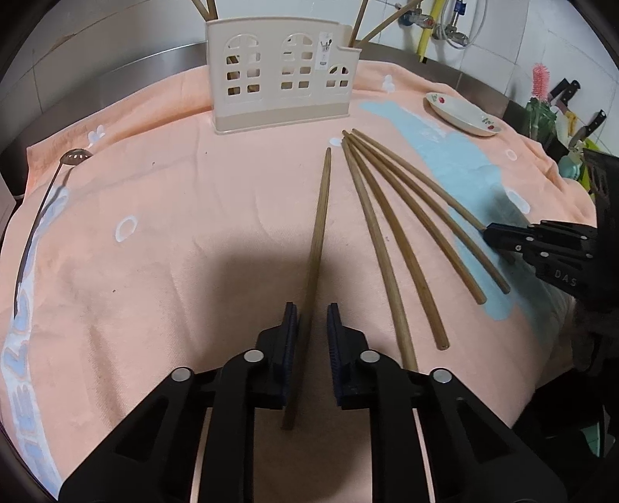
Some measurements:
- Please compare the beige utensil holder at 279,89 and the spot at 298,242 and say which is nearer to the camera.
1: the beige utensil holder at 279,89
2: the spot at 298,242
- 2
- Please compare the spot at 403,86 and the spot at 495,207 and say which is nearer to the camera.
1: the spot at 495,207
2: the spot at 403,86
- 1
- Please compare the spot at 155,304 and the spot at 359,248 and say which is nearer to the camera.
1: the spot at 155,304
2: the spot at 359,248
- 1
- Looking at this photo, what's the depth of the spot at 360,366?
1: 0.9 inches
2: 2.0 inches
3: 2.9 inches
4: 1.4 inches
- 3
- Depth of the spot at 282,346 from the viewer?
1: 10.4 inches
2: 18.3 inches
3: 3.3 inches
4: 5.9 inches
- 3
